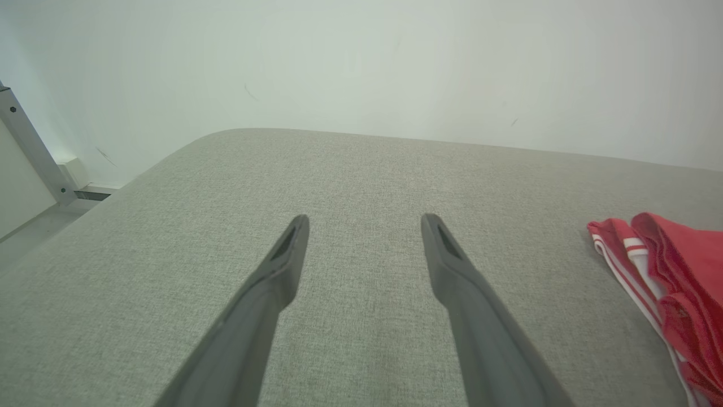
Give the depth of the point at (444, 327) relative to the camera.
about 0.183 m

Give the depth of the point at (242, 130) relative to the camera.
about 0.478 m

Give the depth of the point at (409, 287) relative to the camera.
about 0.205 m

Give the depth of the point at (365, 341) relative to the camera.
about 0.177 m

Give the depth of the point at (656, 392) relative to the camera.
about 0.156 m

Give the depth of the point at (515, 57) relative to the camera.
about 0.520 m

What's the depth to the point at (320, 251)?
about 0.230 m

